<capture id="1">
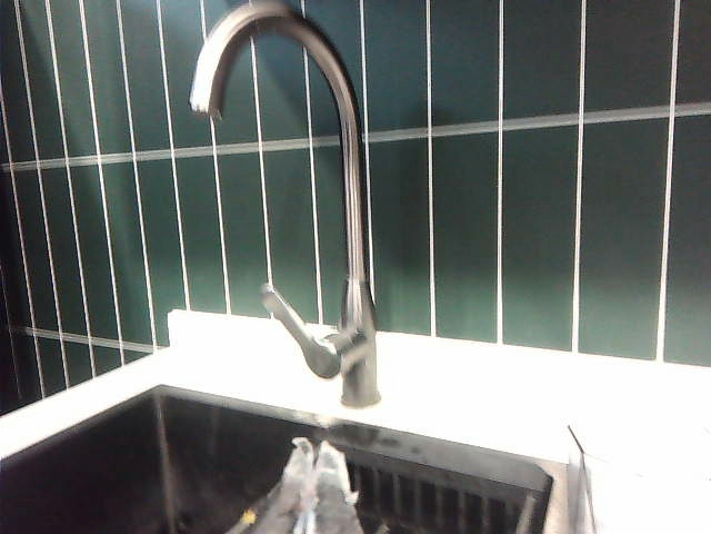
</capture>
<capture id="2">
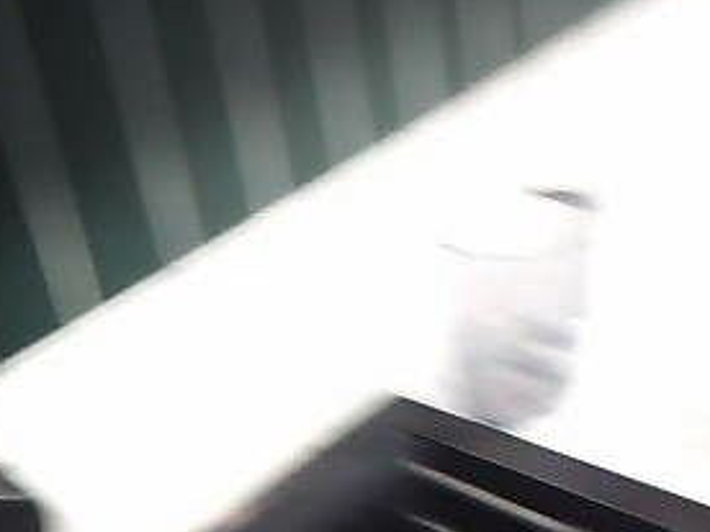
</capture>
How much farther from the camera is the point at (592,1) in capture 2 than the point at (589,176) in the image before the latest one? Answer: 428 mm
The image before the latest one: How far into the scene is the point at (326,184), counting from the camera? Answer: 626 mm
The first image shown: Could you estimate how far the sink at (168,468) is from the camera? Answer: 604 mm
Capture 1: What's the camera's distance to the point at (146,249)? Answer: 785 mm
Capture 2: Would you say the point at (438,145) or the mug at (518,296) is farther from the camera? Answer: the point at (438,145)
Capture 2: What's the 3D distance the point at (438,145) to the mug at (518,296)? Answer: 265 mm
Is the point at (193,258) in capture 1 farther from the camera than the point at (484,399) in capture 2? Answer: yes
